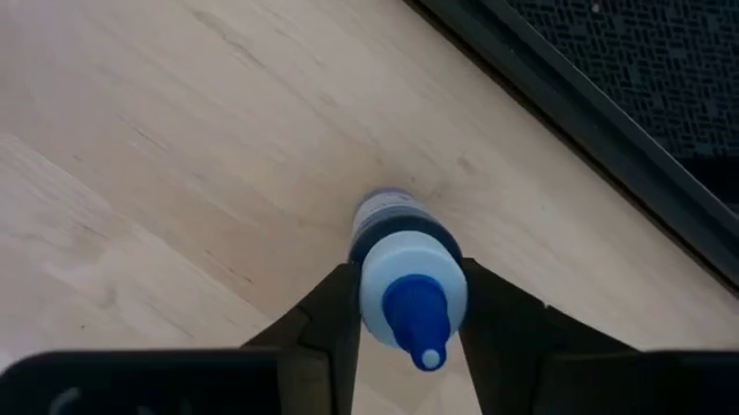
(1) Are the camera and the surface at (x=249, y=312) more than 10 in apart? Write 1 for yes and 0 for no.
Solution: 0
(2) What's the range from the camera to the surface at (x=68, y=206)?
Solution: 18.7 cm.
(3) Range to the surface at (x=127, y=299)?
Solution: 19.5 cm.
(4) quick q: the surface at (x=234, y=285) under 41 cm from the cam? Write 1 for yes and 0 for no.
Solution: 1
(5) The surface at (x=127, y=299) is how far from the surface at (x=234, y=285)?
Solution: 5.7 cm.
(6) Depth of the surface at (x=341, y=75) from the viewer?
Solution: 18.4 cm.
